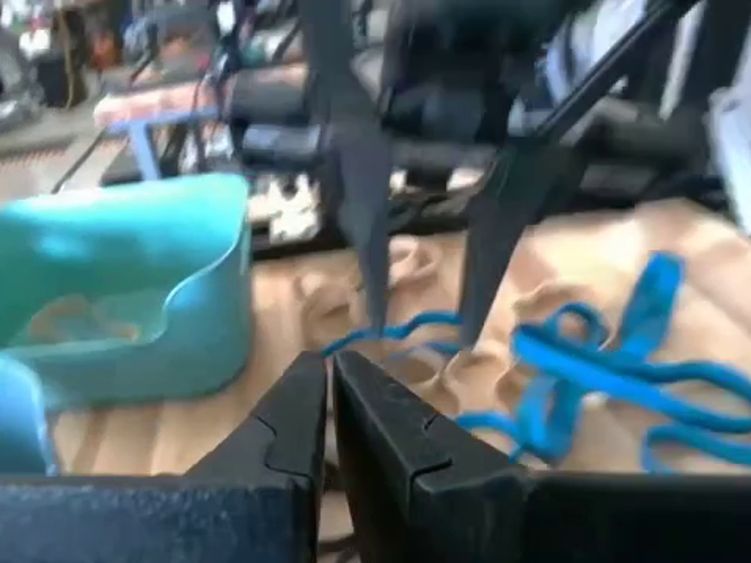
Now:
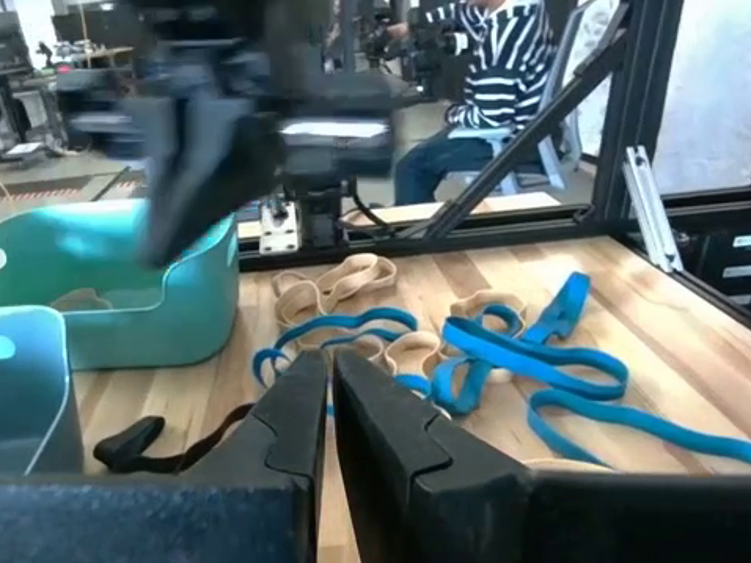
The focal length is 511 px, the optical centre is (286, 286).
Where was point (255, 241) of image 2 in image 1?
[264, 224]
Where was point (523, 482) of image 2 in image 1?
on the gripper
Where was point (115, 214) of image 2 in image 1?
[99, 207]
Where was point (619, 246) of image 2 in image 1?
[705, 211]
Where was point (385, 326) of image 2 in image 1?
[438, 333]
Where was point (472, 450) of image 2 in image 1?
on the gripper
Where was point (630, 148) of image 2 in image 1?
[715, 92]
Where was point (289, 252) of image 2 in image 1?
[308, 238]
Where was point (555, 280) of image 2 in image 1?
[634, 262]
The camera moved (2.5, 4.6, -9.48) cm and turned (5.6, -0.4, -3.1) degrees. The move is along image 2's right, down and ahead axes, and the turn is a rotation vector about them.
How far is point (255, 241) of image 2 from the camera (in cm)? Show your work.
In image 1: (264, 224)
Lens distortion: small
With the camera's turn undone = (264, 224) rotated by (-5.6, 0.4, 3.1) degrees = (270, 273)
Shift in y = 273 − 241 = 32 px
Pixels from centre = 273 − 286 = -13 px
Depth = (focal length × move down − pixels from centre × move ahead) ÷ shift = (511 × 4.6 − (-13) × (-9.48)) ÷ 32 = (2350.6 − 123.24) ÷ 32 = 2227.36 ÷ 32 = 69.6 cm
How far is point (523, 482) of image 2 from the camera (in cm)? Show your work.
In image 1: it moves with the camera, so can't triangulate
Depth by eye ≈ 3.8 cm
